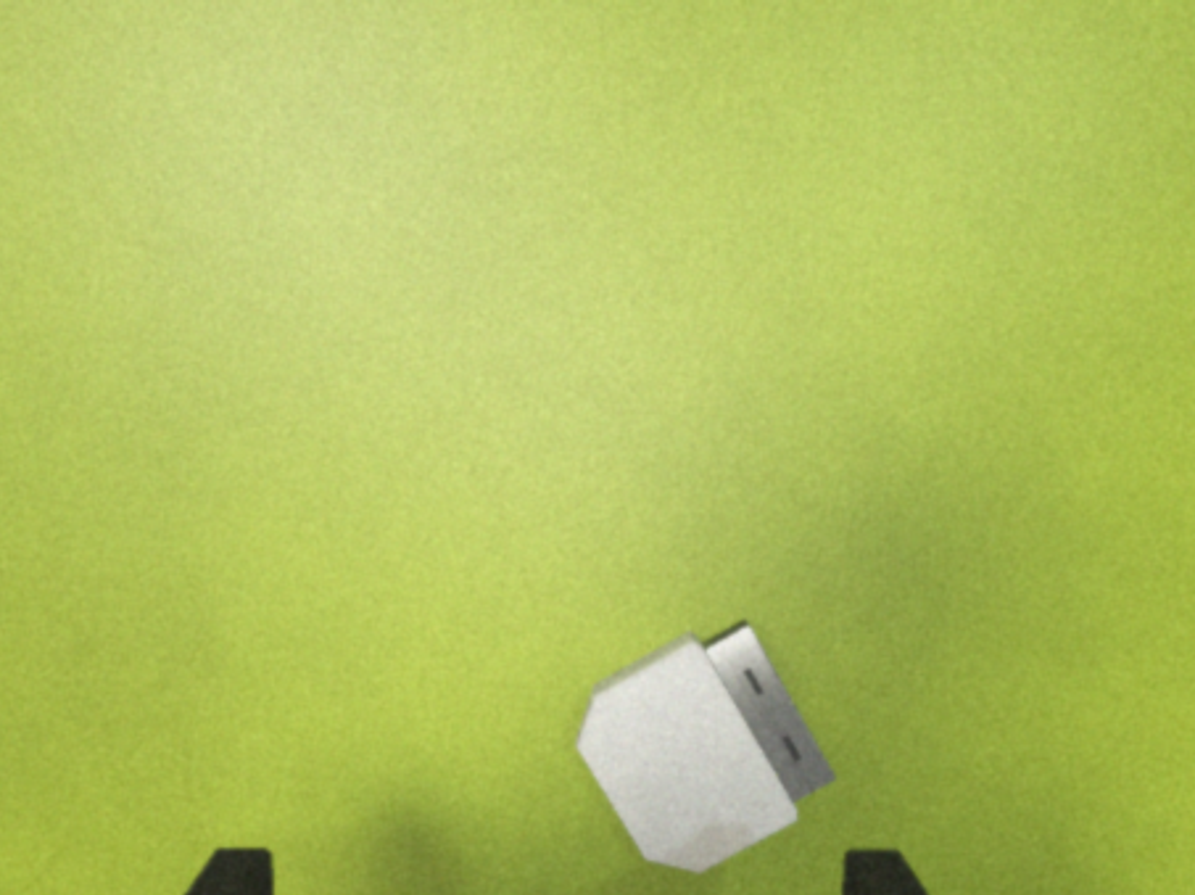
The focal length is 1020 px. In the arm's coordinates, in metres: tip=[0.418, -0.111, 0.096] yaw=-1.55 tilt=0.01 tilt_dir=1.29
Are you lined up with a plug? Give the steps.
Plug: pixel (700, 748)
Going straight down, the gripper lands at: (564, 759)
Gap right in the image: about 0.020 m
Gap up in the image: about 0.005 m
Image right, in the arm's axes = (cos(yaw), sin(yaw)) = (cos(-1.55), sin(-1.55)) = (0.021, -1.000)
Image up, in the arm's axes = (-sin(yaw), cos(yaw)) = (1.000, 0.021)
Move = gap right * image right + gap up * image up = 0.020 * (0.021, -1.000) + 0.005 * (1.000, 0.021) = (0.005, -0.020) m
Target = tip + move = (0.418, -0.111) + (0.005, -0.020) = (0.423, -0.131) m
Distance to move = sqrt(0.005^2 + (-0.020)^2) = 0.021 m
Lined up (within 0.02 m)? 0.021 >= 0.02, so no
